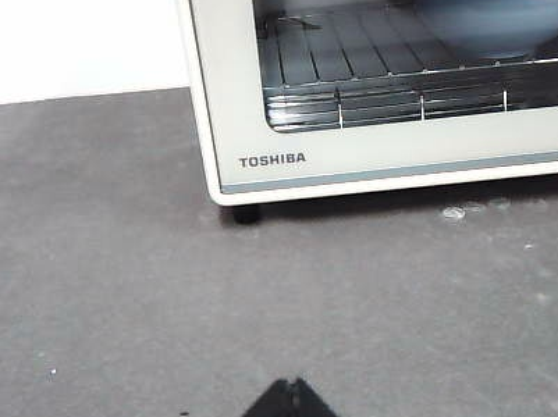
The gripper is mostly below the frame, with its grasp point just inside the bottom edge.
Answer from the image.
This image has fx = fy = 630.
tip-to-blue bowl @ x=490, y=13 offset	11.5 cm to the right, 8.4 cm up, 27.8 cm forward
